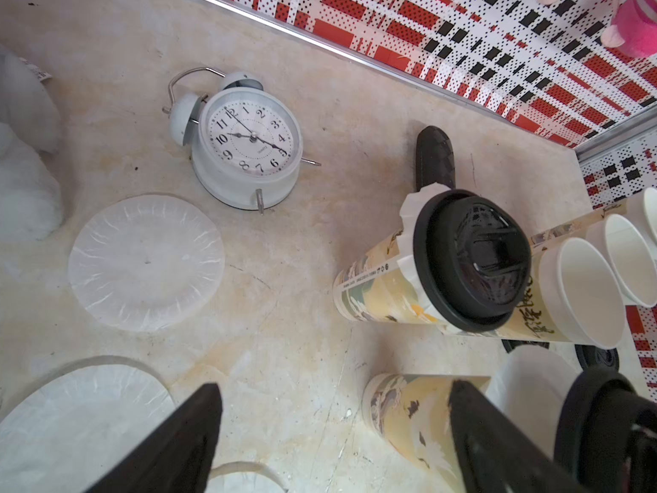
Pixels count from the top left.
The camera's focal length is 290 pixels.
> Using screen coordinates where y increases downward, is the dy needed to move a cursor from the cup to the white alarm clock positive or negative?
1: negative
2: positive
1: negative
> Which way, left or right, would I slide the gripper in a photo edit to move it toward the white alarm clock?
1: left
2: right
1: left
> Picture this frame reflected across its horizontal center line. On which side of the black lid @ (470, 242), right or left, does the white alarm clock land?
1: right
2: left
2: left
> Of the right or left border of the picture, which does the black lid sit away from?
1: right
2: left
2: left
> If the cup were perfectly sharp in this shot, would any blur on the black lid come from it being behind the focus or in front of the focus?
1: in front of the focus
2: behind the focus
1: in front of the focus
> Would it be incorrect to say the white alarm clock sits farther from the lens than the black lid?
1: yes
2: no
2: no
